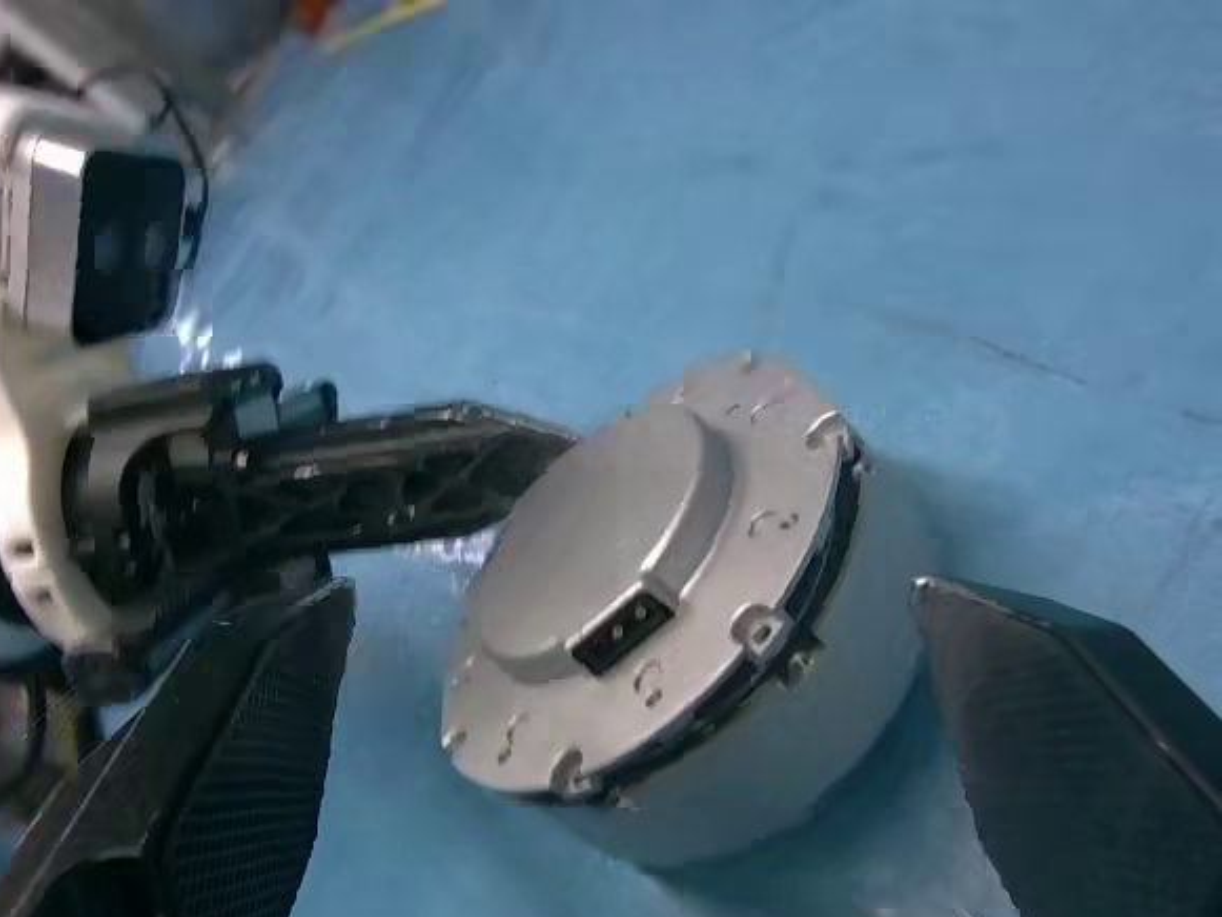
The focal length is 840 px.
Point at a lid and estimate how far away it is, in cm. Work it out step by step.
Location: (611, 560)
Edge pixels: (445, 734), (840, 417)
Size in the image = √((840 - 445)² + (734 - 417)²) = 506 px
Physical size ≈ 9.0 cm
Depth = focal length × physical size / size in the image = 840 × 9.0 / 506 = 14.9 cm
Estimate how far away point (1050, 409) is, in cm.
16.7
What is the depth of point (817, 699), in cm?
12.8
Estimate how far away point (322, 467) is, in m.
0.170
